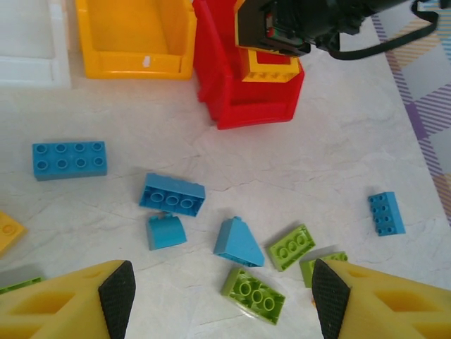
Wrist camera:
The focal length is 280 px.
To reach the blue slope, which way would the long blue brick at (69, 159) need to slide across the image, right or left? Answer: right
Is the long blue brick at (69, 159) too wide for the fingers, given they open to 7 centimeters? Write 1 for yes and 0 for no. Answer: 0
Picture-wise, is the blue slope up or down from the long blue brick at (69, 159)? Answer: down
